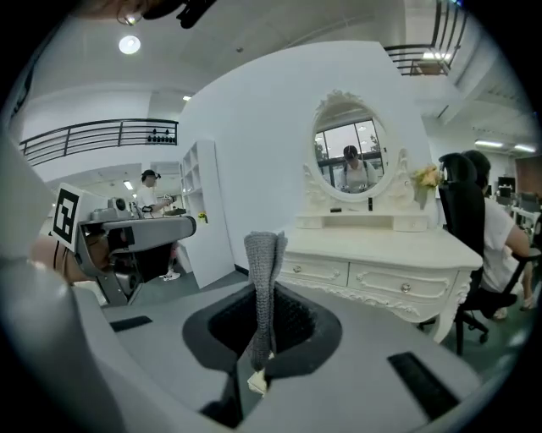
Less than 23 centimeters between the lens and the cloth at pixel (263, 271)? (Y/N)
Y
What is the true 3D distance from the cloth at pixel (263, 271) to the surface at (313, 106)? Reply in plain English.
Approximately 103.1 centimeters.
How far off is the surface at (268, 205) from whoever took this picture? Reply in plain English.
Maybe 112.1 centimeters.
